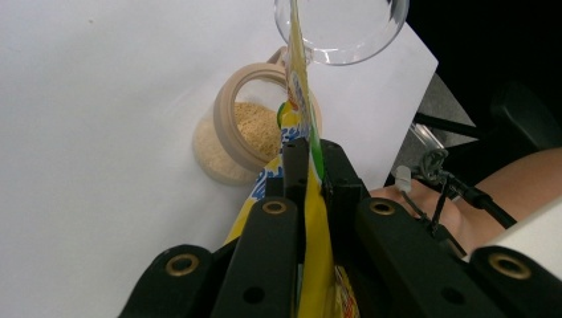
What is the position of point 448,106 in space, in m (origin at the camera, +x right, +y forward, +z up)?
(0.900, 1.537, 0.283)

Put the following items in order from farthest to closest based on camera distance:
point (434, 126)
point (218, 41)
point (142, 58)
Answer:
point (434, 126)
point (218, 41)
point (142, 58)

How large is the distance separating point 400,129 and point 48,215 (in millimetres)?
394

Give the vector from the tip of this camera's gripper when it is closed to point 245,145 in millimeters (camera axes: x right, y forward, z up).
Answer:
(-33, 76, 11)

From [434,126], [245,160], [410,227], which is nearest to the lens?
[410,227]

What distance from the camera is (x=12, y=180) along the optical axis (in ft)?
0.662

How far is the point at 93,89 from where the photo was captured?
23.6cm

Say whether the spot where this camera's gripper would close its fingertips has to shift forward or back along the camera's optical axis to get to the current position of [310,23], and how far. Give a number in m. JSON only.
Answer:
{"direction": "forward", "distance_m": 0.085}

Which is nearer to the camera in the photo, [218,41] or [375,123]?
[218,41]

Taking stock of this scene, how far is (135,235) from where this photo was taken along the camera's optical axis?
23.0 cm

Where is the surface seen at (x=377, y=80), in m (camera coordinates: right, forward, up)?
(0.132, 0.394, 0.108)

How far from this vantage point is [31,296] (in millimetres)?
195

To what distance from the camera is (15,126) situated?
0.208 m

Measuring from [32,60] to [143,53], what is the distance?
3.16 inches

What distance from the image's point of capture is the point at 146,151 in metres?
0.246

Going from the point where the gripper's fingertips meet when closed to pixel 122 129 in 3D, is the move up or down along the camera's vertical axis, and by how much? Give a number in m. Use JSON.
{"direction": "up", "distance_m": 0.027}

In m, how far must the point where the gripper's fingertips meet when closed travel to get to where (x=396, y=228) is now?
0.051

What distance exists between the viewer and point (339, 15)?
189mm

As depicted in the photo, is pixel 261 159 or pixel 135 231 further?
pixel 135 231

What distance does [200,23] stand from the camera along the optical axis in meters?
0.291

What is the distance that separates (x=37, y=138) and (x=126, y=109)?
65 mm

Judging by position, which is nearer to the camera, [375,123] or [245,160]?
[245,160]

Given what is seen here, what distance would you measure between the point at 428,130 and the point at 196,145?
1.437 metres

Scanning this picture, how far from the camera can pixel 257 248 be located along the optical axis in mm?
60

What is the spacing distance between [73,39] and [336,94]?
0.269 m

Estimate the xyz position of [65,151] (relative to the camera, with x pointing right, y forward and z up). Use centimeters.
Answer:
(-16.5, 21.9, 0.6)

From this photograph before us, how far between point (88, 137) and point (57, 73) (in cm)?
5.6
